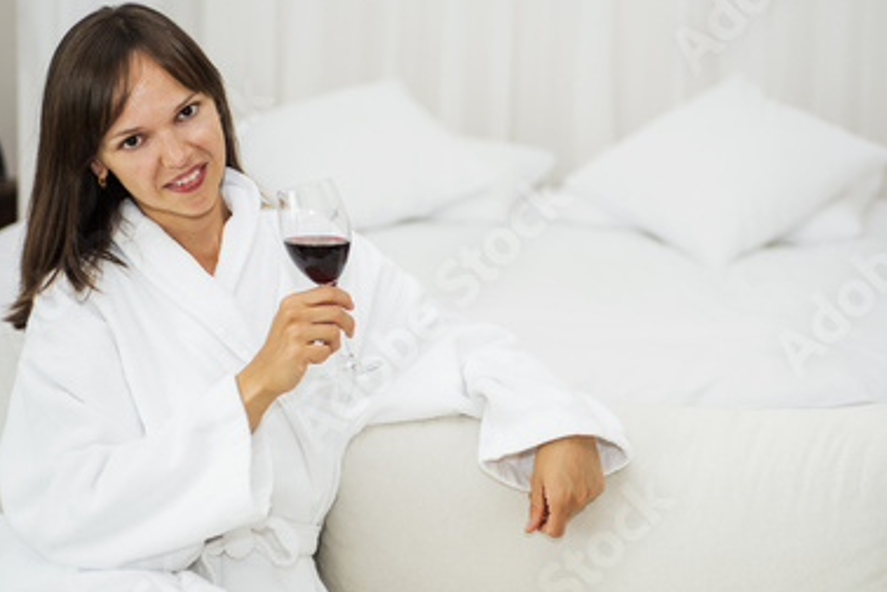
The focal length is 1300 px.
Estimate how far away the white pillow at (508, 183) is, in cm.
320.9
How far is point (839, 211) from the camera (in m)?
2.918
